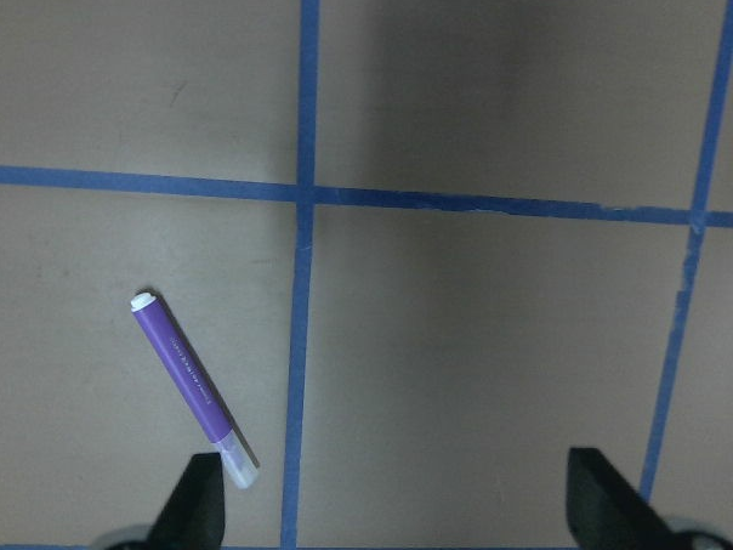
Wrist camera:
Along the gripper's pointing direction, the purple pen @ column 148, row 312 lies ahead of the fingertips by 15.8 centimetres.
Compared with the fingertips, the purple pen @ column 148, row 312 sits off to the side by 12.6 centimetres to the left.
